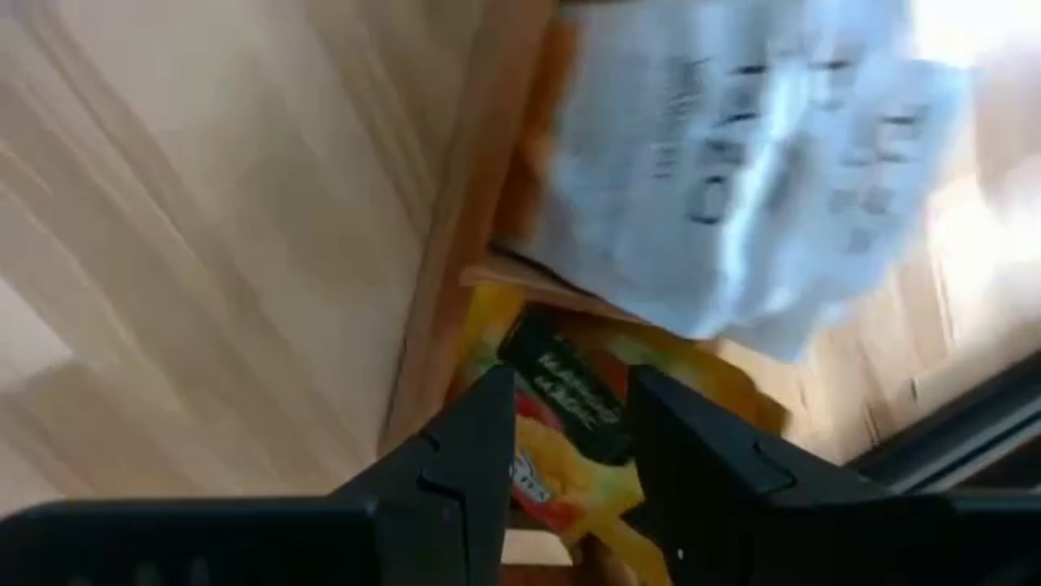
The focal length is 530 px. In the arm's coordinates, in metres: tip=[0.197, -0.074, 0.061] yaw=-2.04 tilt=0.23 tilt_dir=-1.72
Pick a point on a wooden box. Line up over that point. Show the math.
Wooden box: pixel (474, 214)
Where the gripper would land: (532, 317)
Error right in the picture: about -0.017 m
Error up in the picture: about 0.031 m
Picture right, in the arm's axes = (cos(yaw), sin(yaw)) = (cos(-2.04), sin(-2.04)) = (-0.452, -0.892)
Picture up, in the arm's axes = (-sin(yaw), cos(yaw)) = (0.892, -0.452)
Move = error right * picture right + error up * picture up = -0.017 * (-0.452, -0.892) + 0.031 * (0.892, -0.452) = (0.035, 0.001) m
Target = tip + move = (0.197, -0.074) + (0.035, 0.001) = (0.232, -0.073) m
Distance to move = sqrt(0.035^2 + 0.001^2) = 0.035 m
Already lined up (within 0.02 m)? 0.035 >= 0.02, so no
